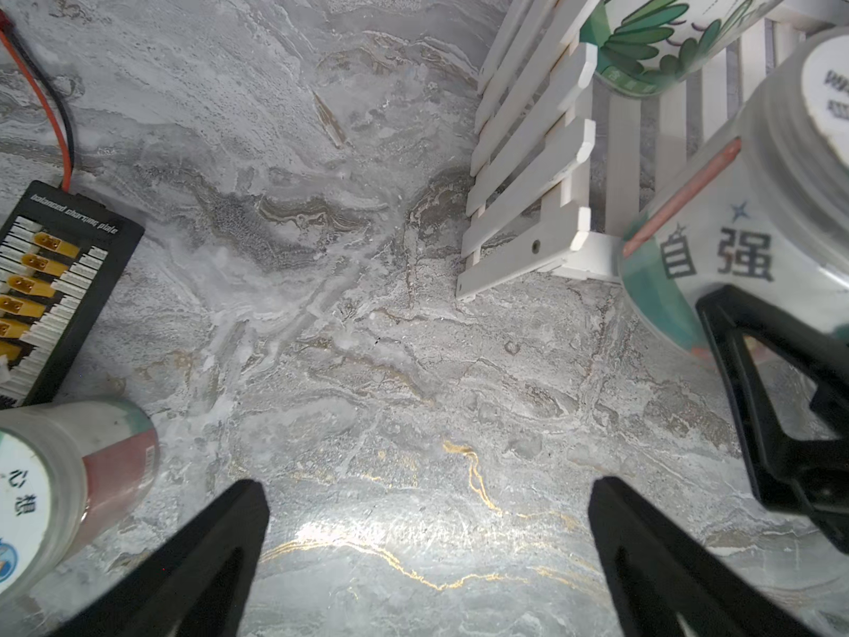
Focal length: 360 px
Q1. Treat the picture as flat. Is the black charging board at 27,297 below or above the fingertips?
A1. Above.

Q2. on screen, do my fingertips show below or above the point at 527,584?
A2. Above.

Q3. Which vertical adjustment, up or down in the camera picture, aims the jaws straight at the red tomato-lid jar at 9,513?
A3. Down.

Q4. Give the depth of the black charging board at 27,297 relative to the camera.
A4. 23.0 centimeters.

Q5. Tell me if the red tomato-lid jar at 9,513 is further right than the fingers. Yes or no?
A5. No.

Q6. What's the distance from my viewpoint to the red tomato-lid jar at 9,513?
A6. 16.1 centimeters.

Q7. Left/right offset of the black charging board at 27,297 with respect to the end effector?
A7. Left: 26.0 centimeters.

